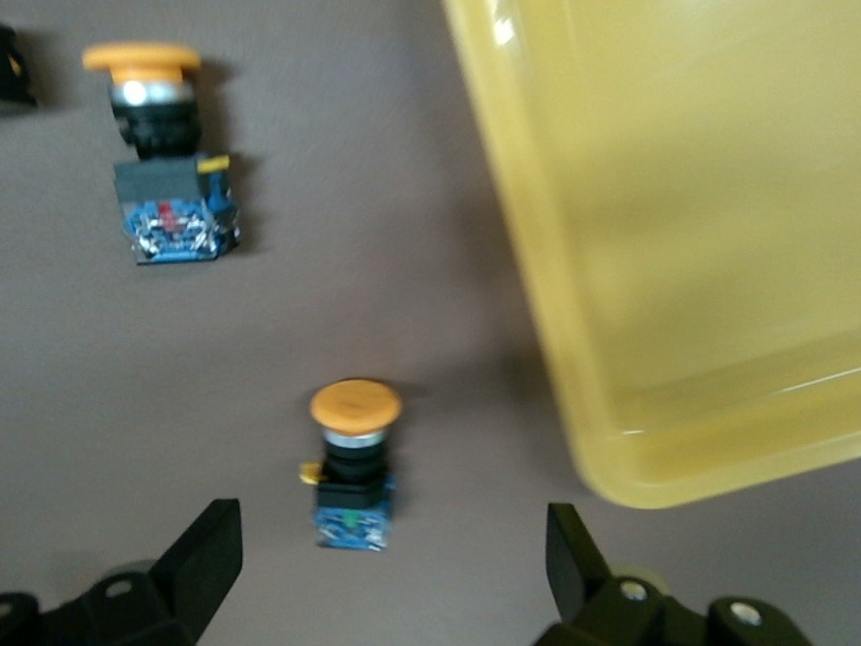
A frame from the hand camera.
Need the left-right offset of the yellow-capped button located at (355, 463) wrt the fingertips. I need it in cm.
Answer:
2 to the left
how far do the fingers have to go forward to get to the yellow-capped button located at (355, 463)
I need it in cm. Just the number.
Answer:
6
